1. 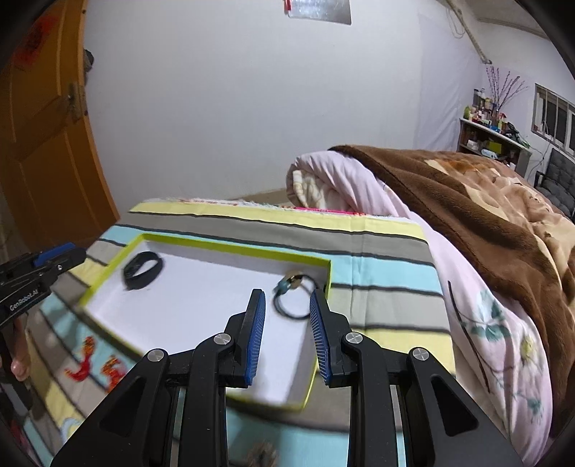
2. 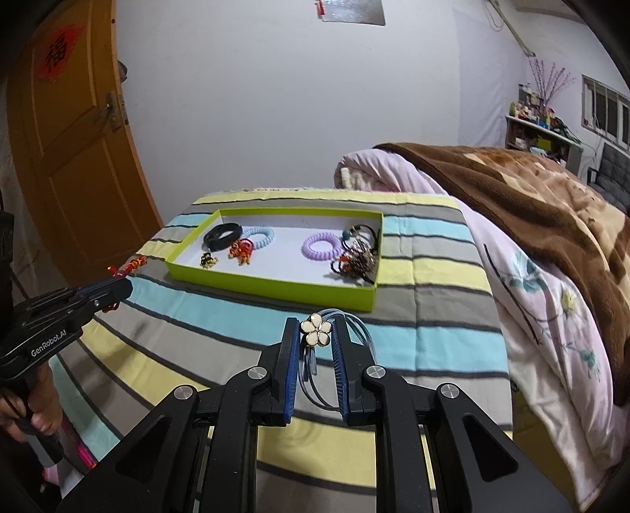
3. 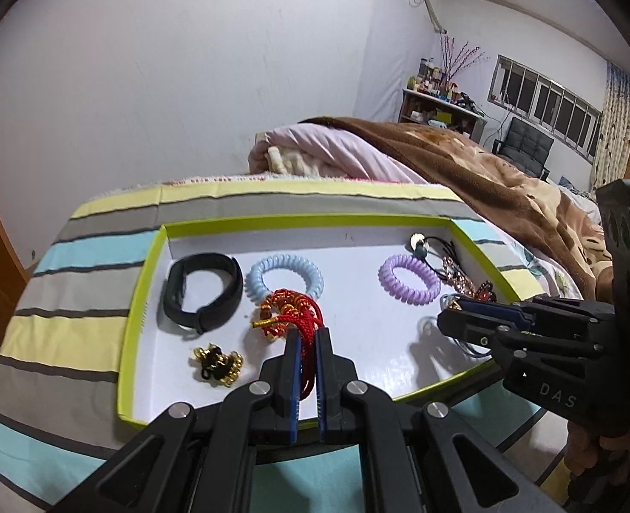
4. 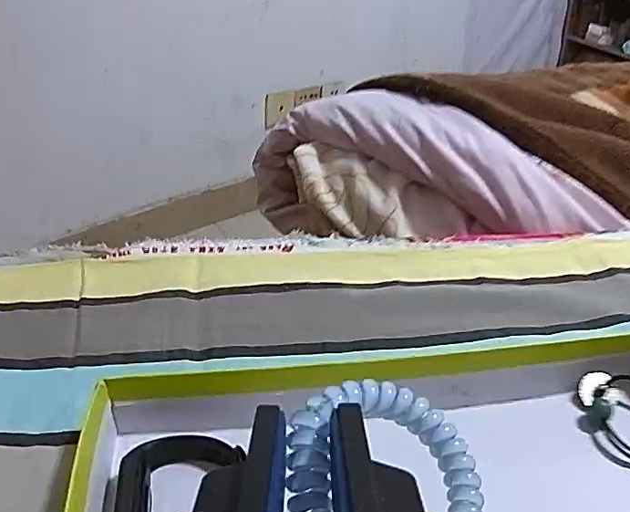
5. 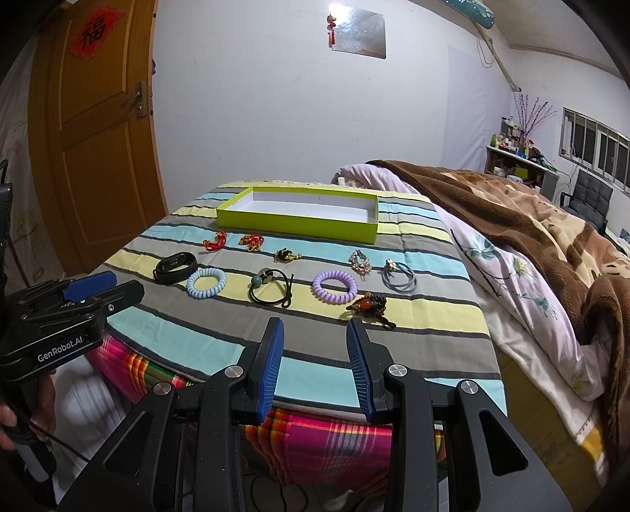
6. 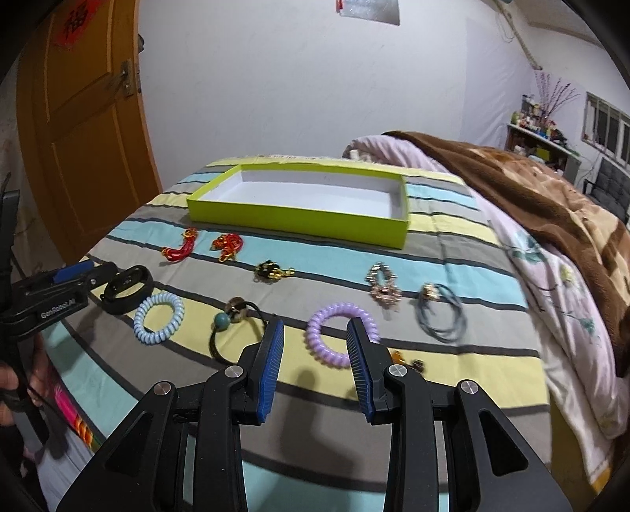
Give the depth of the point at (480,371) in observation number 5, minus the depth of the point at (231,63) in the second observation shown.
-694mm.
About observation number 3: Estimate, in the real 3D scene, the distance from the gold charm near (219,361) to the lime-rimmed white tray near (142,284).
Approx. 69mm.
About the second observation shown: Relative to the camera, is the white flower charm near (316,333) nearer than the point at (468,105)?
Yes.
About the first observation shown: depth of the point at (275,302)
Approx. 223mm.
